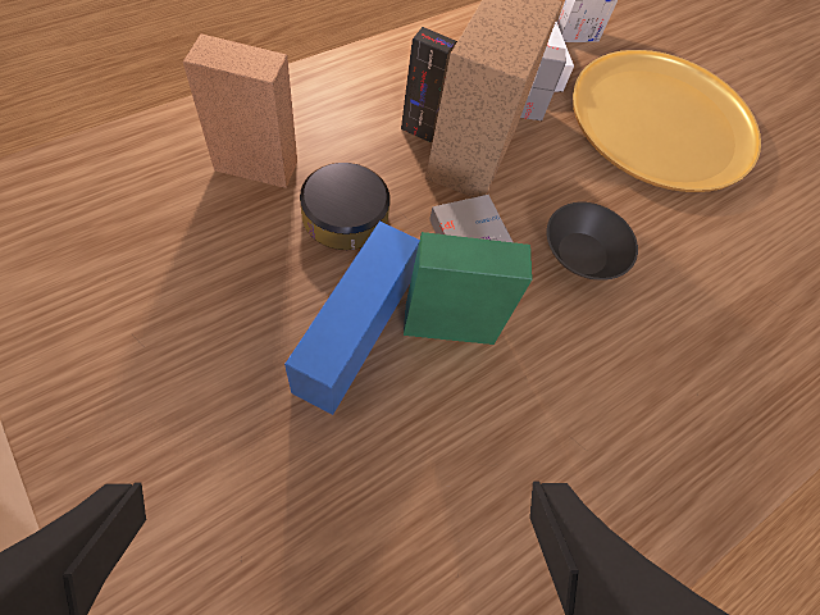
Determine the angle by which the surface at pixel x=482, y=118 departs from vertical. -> 0 degrees
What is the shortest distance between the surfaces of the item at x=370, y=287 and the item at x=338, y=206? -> 0.7 inches
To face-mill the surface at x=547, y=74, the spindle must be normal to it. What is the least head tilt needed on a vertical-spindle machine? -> 90 degrees
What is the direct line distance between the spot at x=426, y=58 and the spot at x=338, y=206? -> 6.5 inches
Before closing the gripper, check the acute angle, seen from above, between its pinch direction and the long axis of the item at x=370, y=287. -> 63 degrees
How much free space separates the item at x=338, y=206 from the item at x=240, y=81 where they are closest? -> 1.0 inches
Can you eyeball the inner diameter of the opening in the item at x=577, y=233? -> 3.4 inches
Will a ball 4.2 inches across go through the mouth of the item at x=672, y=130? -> yes
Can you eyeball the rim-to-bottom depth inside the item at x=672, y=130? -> 0.5 inches
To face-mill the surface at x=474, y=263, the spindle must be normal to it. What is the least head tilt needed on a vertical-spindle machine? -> 0 degrees
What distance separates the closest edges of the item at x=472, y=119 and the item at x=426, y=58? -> 0.5 inches
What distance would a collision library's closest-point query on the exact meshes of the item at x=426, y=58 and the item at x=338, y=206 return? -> 3.6 inches
